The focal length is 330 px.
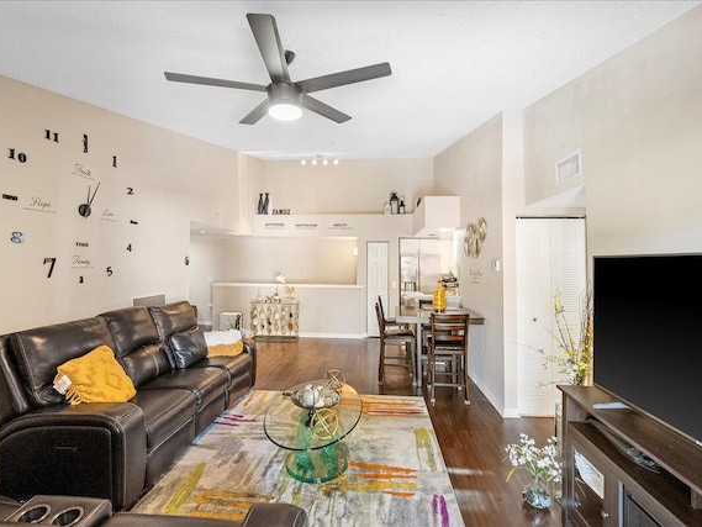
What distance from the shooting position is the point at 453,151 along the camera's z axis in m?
5.18

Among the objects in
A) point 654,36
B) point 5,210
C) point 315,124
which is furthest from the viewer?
point 315,124

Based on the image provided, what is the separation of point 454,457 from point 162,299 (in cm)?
369

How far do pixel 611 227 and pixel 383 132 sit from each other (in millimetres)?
3003

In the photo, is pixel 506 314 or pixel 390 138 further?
pixel 390 138

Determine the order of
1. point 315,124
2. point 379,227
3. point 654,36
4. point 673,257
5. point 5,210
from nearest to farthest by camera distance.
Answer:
point 673,257
point 654,36
point 5,210
point 315,124
point 379,227

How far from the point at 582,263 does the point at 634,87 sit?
5.97 ft

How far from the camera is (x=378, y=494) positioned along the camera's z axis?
7.27ft

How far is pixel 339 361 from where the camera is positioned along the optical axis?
5304 mm

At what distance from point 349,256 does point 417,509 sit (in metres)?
5.45

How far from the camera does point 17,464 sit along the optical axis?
78.3 inches

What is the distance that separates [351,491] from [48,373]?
2207 millimetres

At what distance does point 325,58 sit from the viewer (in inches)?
101

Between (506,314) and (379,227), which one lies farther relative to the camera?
(379,227)

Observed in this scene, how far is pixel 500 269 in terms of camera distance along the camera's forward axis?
3572mm

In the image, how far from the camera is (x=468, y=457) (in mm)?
2693

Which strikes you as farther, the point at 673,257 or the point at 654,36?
the point at 654,36

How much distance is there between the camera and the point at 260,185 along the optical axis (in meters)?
7.06

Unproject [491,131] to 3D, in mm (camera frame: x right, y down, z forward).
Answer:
(1616, -1519, 3800)

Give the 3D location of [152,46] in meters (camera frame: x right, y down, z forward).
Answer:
(-1.45, -1.59, 2.39)

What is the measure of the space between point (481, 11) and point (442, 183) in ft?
13.4

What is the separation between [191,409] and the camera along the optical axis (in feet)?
8.65

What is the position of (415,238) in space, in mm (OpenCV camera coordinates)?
(1308, -505, 6731)
